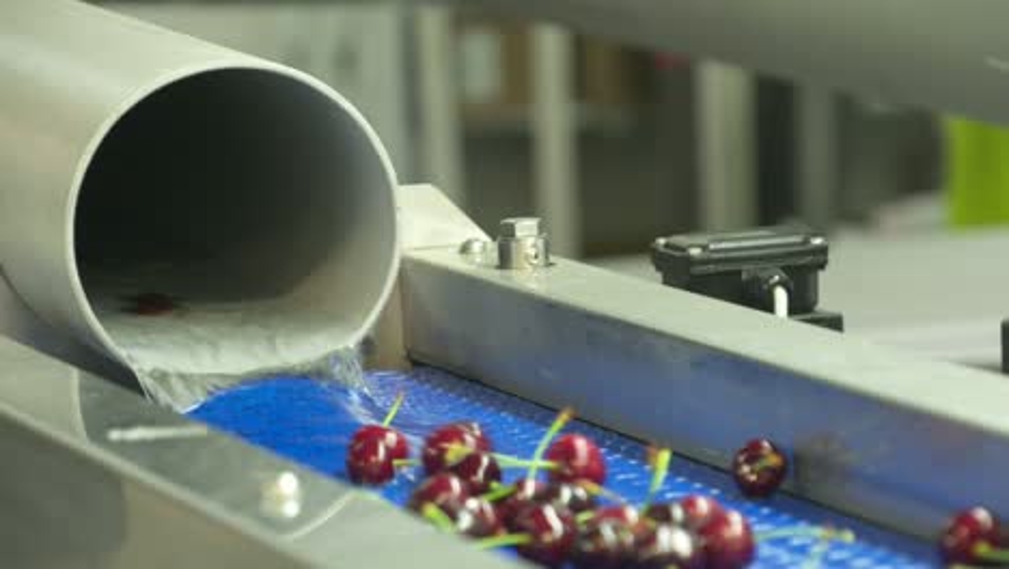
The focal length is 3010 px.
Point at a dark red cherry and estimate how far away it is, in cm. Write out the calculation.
Pixel: (453, 445)
Opposite edges: (421, 458), (481, 432)
Size in pixels = √((481 − 421)² + (458 − 432)²) = 65 px
Actual size ≈ 2.5 cm
Depth = focal length × actual size ÷ size in pixels = 3010 × 2.5 ÷ 65 = 115.8 cm
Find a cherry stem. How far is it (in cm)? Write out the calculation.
Pixel: (809, 533)
Opposite edges: (757, 533), (854, 535)
Size in pixels = √((854 − 757)² + (535 − 533)²) = 97 px
Actual size ≈ 3.4 cm
Depth = focal length × actual size ÷ size in pixels = 3010 × 3.4 ÷ 97 = 105.5 cm
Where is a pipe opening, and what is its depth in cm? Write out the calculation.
Pixel: (233, 225)
Opposite edges: (87, 289), (384, 164)
Size in pixels = √((384 − 87)² + (289 − 164)²) = 322 px
Actual size ≈ 15.2 cm
Depth = focal length × actual size ÷ size in pixels = 3010 × 15.2 ÷ 322 = 142.1 cm
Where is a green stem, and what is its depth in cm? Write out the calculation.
Pixel: (546, 440)
Opposite edges: (527, 477), (568, 410)
Size in pixels = √((568 − 527)² + (477 − 410)²) = 79 px
Actual size ≈ 3.0 cm
Depth = focal length × actual size ÷ size in pixels = 3010 × 3.0 ÷ 79 = 114.3 cm
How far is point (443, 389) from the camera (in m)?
1.325
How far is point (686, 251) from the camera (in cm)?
130.0
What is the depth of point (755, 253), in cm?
129.7
